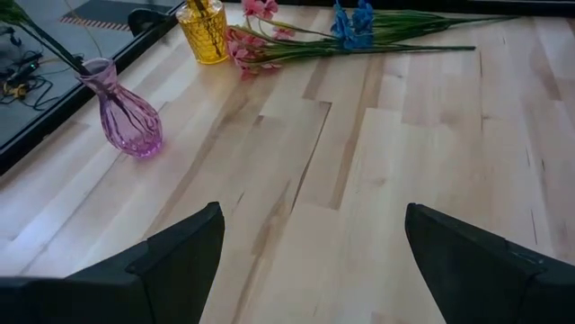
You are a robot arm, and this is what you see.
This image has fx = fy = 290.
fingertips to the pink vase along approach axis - 21.3 cm
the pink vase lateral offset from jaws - left: 18.3 cm
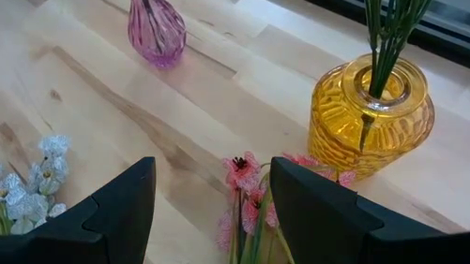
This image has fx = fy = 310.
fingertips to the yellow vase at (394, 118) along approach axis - 6.6 cm
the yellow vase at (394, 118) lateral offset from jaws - right: 10.5 cm
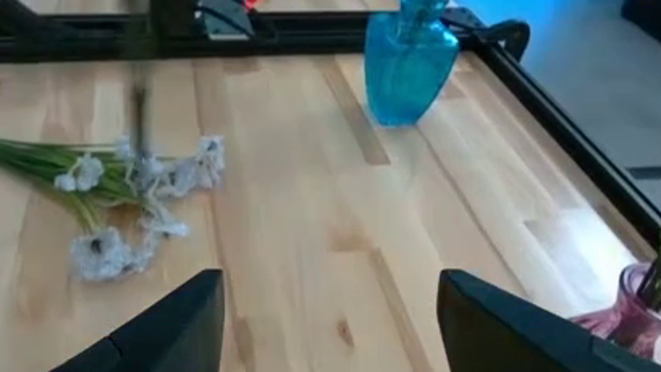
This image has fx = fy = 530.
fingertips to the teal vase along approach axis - 39.0 cm
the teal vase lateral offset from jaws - right: 9.2 cm
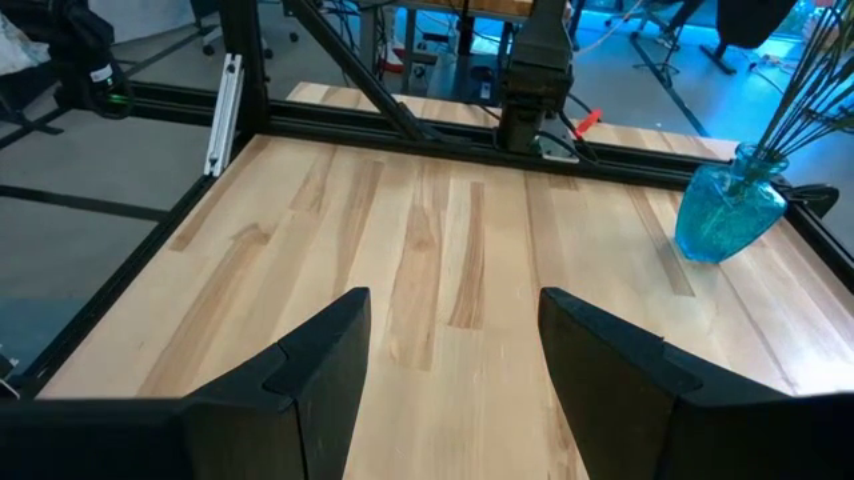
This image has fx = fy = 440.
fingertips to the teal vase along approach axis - 31.8 cm
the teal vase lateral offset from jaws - right: 30.0 cm
